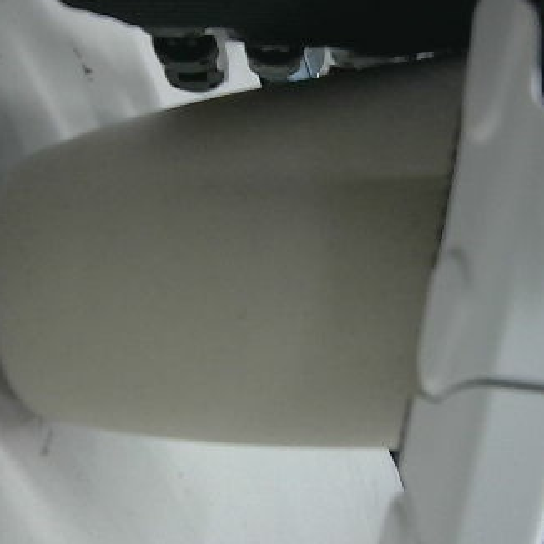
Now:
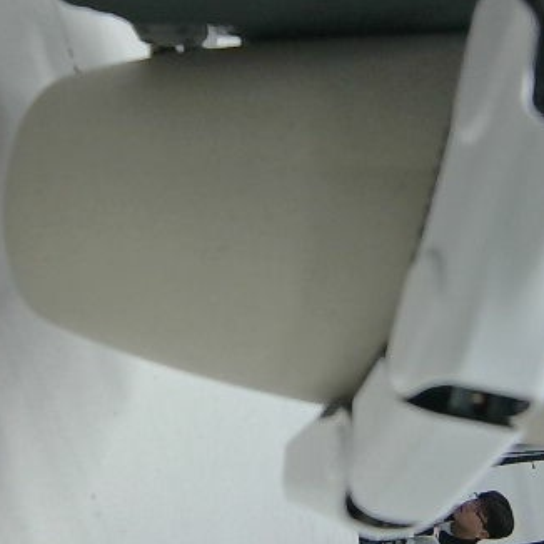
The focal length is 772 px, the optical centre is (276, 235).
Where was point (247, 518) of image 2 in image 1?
[307, 473]
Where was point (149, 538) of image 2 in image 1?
[232, 506]
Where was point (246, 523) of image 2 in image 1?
[307, 478]
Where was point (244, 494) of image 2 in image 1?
[300, 451]
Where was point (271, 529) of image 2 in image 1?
[328, 480]
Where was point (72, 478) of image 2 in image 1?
[160, 460]
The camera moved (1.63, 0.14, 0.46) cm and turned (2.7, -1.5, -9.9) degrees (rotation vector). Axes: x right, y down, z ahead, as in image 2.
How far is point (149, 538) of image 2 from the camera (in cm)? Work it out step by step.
Match in image 1: (232, 506)
Lens distortion: small
With the camera's turn undone = (232, 506) rotated by (-2.7, 1.5, 9.9) degrees = (202, 537)
Disparity in x = 202 − 149 = 53 px
Pixels from centre = 202 − 276 = -74 px
Depth = (focal length × move right − pixels from centre × move ahead) / disparity = (772 × 1.63 − (-74) × 0.46) / 53 = (1258.36 − (-34.04)) / 53 = 1292.4 / 53 = 24.4 cm
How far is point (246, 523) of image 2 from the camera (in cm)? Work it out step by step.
Match in image 1: (307, 478)
Lens distortion: small
With the camera's turn undone = (307, 478) rotated by (-2.7, 1.5, 9.9) degrees = (282, 522)
Disparity in x = 282 − 246 = 36 px
Pixels from centre = 282 − 276 = 6 px
Depth = (focal length × move right − pixels from centre × move ahead) / disparity = (772 × 1.63 − 6 × 0.46) / 36 = (1258.36 − 2.76) / 36 = 1255.6 / 36 = 34.9 cm
